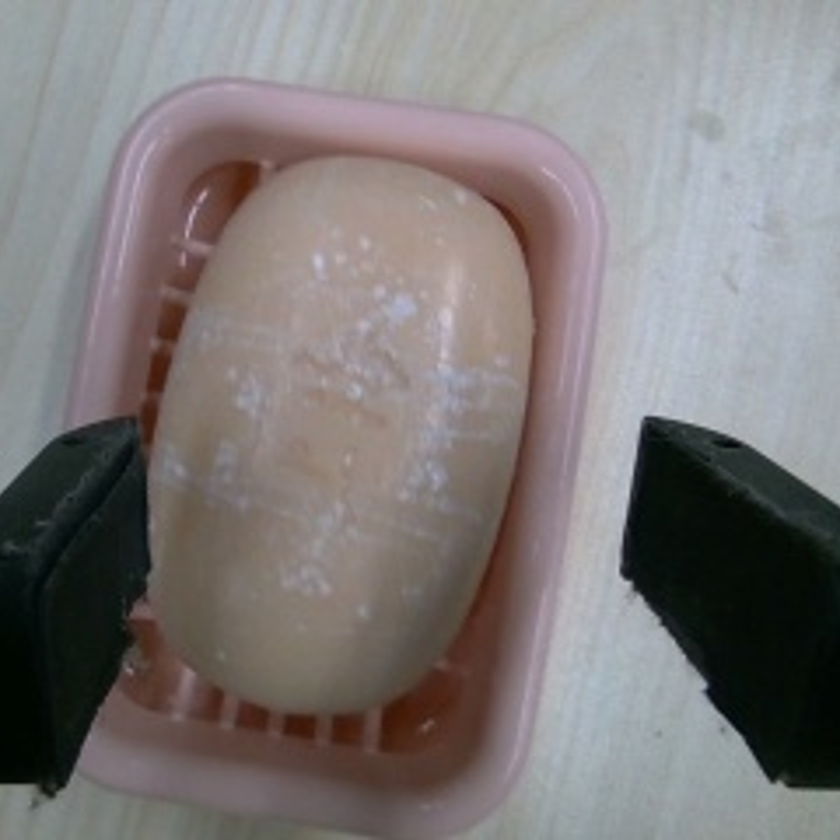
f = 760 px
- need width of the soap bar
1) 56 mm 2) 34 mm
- 1)
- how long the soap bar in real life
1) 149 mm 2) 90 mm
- 2)
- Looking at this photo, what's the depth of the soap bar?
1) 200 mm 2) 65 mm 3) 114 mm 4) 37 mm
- 3)
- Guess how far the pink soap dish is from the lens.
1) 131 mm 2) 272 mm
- 1)
